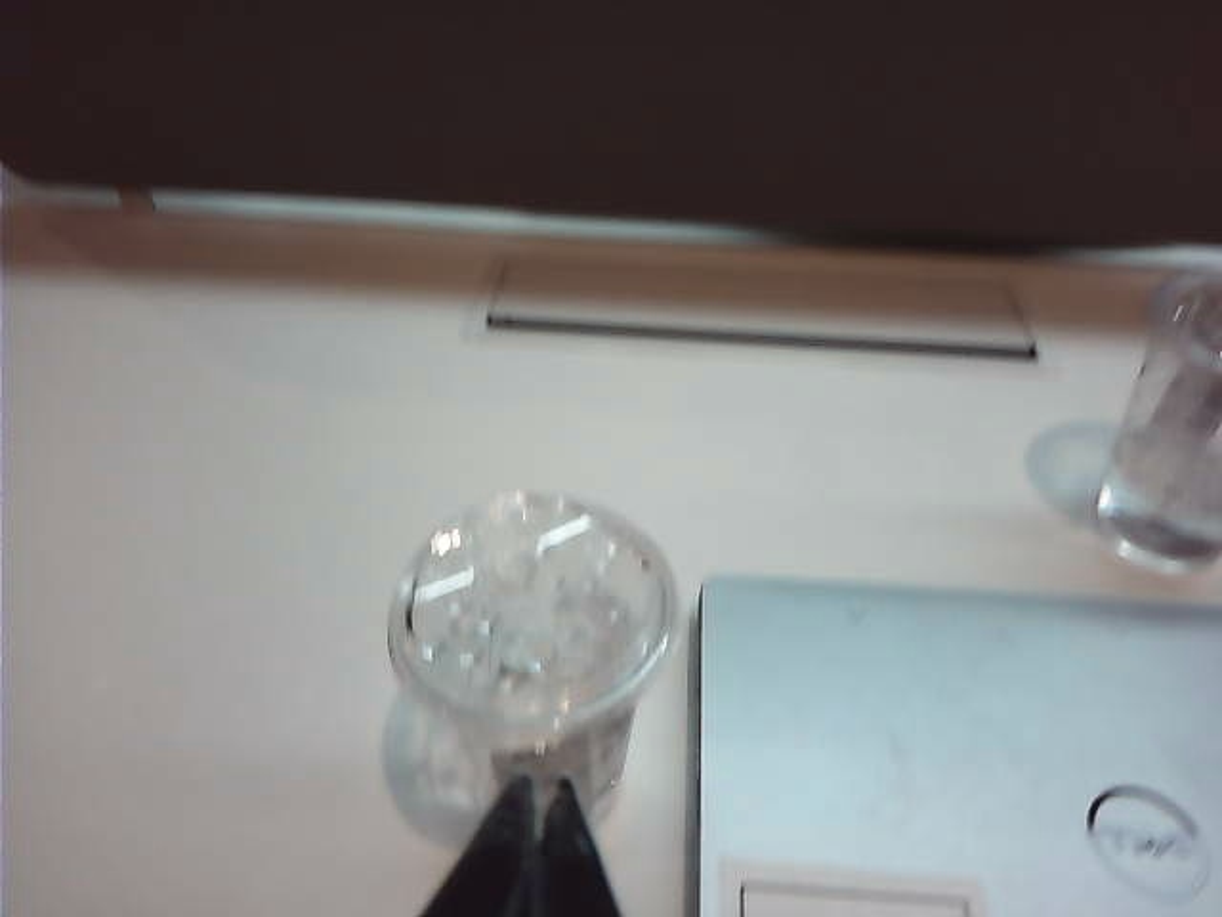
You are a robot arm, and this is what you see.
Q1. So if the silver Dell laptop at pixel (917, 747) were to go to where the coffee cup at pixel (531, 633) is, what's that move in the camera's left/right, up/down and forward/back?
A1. Left: 145 mm, up: 59 mm and back: 71 mm

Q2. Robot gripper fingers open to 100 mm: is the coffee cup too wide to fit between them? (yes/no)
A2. No

